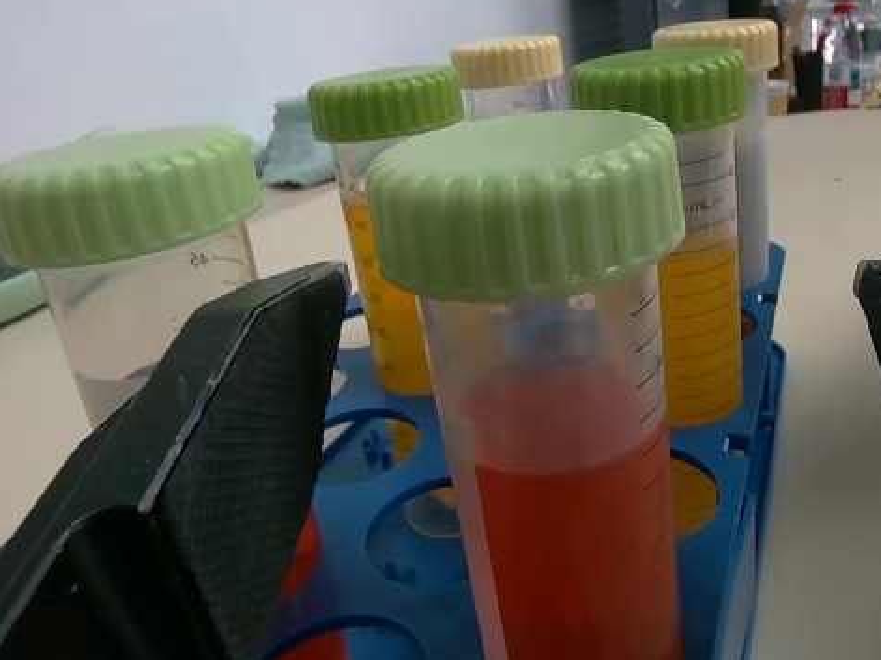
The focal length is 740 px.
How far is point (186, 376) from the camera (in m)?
0.07
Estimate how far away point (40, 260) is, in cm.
11.0
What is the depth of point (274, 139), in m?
0.67
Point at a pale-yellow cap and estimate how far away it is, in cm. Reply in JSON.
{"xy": [511, 60], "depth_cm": 24.3}
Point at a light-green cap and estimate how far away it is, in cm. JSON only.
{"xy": [554, 202], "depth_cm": 7.8}
